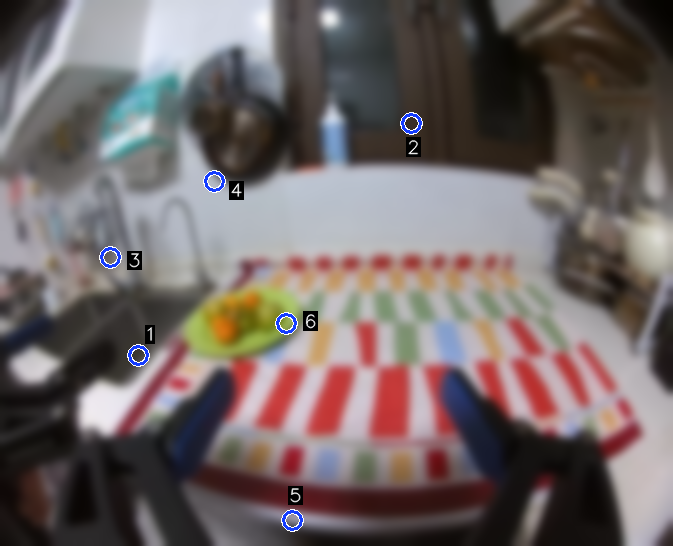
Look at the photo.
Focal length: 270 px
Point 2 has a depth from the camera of 23 in.
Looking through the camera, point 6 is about 17 in away.
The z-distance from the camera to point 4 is 25 in.
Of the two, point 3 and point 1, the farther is point 3.
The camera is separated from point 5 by 6 in.
